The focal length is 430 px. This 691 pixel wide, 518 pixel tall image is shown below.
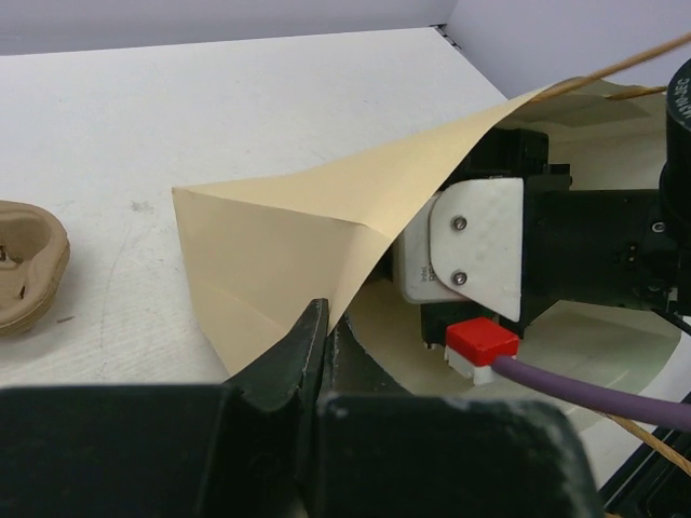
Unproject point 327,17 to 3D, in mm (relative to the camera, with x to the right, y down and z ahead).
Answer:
(-26, -409, 699)

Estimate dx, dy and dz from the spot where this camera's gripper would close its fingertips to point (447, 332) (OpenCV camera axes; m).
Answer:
(0.042, 0.008, 0.003)

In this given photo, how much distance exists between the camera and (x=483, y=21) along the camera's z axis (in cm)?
78.9

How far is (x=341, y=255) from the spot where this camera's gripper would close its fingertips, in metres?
0.021

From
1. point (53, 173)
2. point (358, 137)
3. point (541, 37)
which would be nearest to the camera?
point (53, 173)

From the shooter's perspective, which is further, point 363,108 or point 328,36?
point 328,36

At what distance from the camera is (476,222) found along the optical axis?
5.92 inches

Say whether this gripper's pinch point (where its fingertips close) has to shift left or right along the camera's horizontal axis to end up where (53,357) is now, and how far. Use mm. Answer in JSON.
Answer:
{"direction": "left", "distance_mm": 218}

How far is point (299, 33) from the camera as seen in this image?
2.279 feet

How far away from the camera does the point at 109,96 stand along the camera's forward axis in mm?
485

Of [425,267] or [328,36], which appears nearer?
[425,267]

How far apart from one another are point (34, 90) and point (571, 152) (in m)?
0.535

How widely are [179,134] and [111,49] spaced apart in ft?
0.665

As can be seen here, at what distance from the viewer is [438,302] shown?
0.522 feet

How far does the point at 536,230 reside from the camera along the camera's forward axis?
198 millimetres

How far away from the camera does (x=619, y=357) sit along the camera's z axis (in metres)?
0.230

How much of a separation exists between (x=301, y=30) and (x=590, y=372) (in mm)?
670

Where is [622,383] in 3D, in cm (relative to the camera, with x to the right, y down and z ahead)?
(14.9, 6.4, 22.5)

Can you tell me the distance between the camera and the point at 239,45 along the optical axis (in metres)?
0.606

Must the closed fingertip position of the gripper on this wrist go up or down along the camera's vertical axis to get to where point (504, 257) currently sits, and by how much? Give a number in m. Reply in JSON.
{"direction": "up", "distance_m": 0.019}

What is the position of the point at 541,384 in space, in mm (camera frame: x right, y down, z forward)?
(59, 36, 126)

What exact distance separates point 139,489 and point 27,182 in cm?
47.6

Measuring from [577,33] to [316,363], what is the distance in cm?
78.8

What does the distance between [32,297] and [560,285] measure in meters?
0.328

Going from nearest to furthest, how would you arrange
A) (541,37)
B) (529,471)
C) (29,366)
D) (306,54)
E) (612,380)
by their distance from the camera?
(529,471) < (612,380) < (29,366) < (306,54) < (541,37)

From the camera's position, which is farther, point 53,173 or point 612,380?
point 53,173

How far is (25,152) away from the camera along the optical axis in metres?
0.415
